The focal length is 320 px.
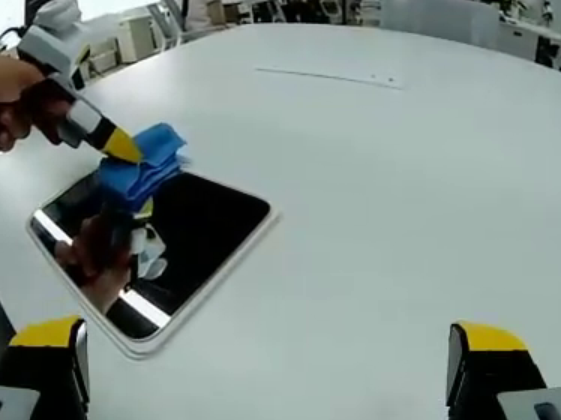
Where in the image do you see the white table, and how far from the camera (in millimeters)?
[431, 180], 293 millimeters

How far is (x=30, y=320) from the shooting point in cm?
17.8

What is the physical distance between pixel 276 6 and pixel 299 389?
152.53 inches

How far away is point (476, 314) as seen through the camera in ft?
0.60

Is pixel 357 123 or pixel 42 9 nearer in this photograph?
pixel 42 9

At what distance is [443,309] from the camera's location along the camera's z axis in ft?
0.62

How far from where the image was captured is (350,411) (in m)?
0.14

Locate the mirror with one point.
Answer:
(204, 228)

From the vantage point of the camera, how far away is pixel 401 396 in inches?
5.84

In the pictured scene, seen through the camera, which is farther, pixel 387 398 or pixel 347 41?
pixel 347 41

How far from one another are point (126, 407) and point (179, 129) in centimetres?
32.7

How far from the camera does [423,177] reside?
11.65 inches

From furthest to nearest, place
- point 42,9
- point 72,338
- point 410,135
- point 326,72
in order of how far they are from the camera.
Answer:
point 326,72
point 410,135
point 42,9
point 72,338

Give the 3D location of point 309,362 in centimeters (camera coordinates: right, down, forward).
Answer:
(1.9, 8.9, 16.9)

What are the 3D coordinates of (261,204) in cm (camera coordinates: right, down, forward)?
(-1.6, -0.4, 26.8)

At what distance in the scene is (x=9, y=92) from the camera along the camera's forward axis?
185 millimetres

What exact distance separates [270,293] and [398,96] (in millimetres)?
389

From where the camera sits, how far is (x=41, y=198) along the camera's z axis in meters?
0.30

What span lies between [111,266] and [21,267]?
105 millimetres
